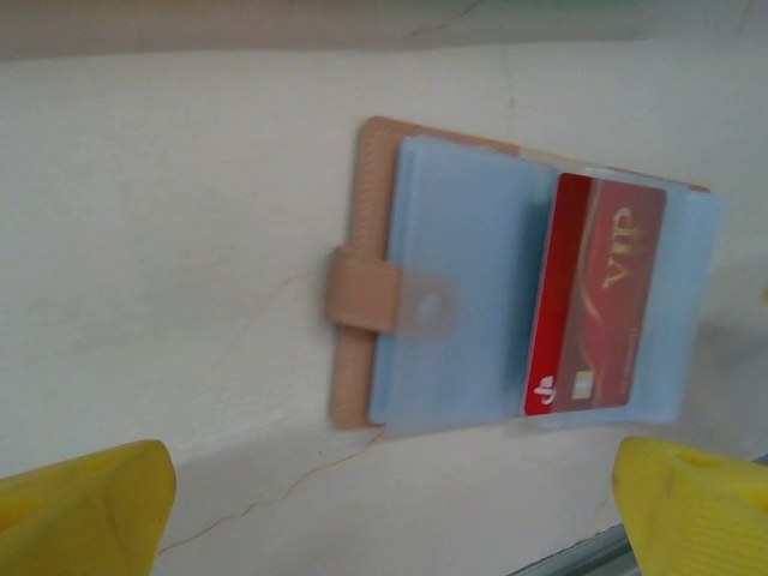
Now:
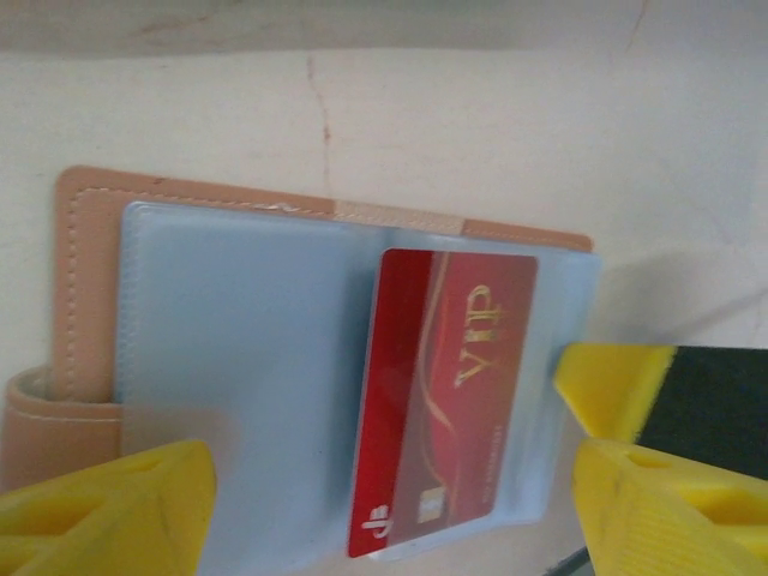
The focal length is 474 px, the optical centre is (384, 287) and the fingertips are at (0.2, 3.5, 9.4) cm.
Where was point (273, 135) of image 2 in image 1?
[480, 101]
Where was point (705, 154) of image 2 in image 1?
out of view
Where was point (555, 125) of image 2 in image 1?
[677, 97]
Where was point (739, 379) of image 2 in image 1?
out of view
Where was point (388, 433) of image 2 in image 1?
[556, 317]
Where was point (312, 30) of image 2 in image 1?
[506, 31]
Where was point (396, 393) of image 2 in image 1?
[563, 286]
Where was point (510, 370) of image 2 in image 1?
[644, 280]
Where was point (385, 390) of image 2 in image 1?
[556, 283]
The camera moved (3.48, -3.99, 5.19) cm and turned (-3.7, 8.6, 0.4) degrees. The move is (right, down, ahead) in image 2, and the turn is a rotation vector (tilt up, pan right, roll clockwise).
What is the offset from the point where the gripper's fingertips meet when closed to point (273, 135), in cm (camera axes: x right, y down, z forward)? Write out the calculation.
In image 1: (480, 101)
Lens distortion: small
With the camera's turn undone = (480, 101) rotated by (3.7, -8.6, -0.4) degrees = (408, 68)
Disparity in x = 408 - 273 = 135 px
Pixels from centre = 408 - 384 = 24 px
Depth = (focal length * move right - pixels from centre * move ahead) / disparity = (474 * 3.48 - 24 * 5.19) / 135 = (1649.52 - 124.56) / 135 = 1524.96 / 135 = 11.3 cm
Right of the camera = (x - centre x) * depth / focal length = (273 - 384) * 11.3 / 474 = -2.6 cm
Down from the camera = (y - centre y) * depth / focal length = (135 - 287) * 11.3 / 474 = -3.6 cm
Offset = (right, down, depth) - fingertips = (-2.6, -3.6, 11.3) - (0.2, 3.5, 9.4) = (-2.8, -7.1, 1.9) cm
Would closing now pinch that exact spot? no
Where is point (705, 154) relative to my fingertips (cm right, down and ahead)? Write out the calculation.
In image 1: out of view, so can't triangulate
Depth by eye: about 20.2 cm
Right of the camera: about 13.9 cm
Down from the camera: about -5.8 cm
Offset = (right, down, depth) - fingertips = (13.9, -5.8, 20.2) - (0.2, 3.5, 9.4) = (13.7, -9.3, 10.8) cm
Would closing now pinch that exact spot? no
